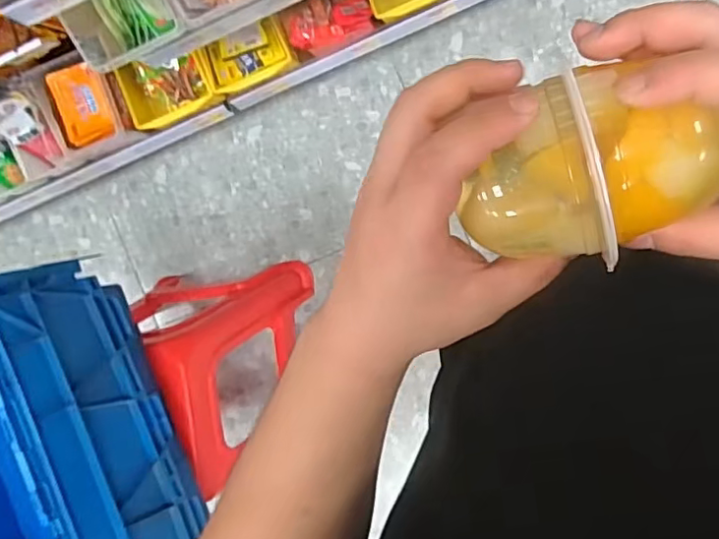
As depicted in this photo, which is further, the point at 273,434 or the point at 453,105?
the point at 273,434

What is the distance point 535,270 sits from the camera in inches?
9.94

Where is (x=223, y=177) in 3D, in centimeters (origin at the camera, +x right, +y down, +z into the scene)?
(-31.9, -24.1, 152.2)

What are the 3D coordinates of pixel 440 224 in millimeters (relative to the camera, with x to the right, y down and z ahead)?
(33, -18, 226)

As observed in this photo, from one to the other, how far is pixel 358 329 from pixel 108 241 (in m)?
1.490

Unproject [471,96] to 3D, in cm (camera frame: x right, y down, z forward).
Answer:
(4.8, -7.3, 23.3)

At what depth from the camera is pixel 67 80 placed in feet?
4.173

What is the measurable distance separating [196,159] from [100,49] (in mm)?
349

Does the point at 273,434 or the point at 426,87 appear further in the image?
the point at 273,434

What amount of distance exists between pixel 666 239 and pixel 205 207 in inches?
55.97

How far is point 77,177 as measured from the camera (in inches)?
57.32

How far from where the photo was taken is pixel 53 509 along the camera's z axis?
0.803m

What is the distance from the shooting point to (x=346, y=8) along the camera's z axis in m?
1.061

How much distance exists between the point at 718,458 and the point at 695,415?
0.030 m

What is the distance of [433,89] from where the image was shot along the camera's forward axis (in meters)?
0.233

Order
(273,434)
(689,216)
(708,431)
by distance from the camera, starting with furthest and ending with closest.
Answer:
(708,431)
(273,434)
(689,216)

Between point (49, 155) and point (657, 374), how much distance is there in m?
1.321

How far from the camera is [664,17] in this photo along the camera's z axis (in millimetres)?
196

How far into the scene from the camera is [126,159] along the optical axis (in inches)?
56.86

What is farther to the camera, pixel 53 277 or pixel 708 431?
pixel 53 277

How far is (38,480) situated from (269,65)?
32.01 inches

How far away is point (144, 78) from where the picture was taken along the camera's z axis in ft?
4.256

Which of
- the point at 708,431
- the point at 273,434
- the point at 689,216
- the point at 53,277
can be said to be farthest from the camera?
the point at 53,277
